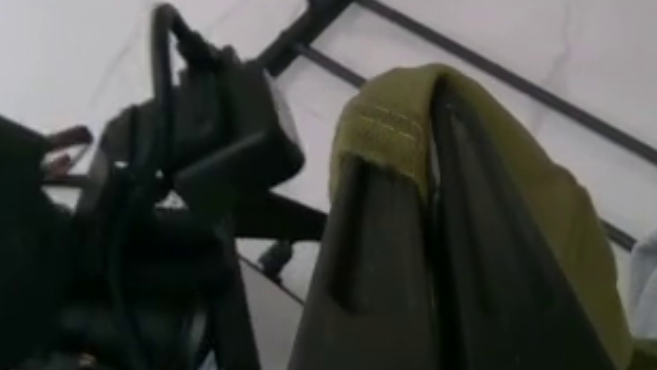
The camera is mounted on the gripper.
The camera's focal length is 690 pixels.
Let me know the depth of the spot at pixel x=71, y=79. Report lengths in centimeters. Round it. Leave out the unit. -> 118
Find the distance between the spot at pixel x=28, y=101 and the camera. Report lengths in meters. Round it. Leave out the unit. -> 1.17
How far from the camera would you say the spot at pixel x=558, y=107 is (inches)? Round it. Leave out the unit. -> 41
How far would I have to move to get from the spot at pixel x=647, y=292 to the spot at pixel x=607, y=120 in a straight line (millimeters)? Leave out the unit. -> 572
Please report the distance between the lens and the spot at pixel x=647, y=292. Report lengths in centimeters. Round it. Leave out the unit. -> 52
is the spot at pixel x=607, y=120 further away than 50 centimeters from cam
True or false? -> True
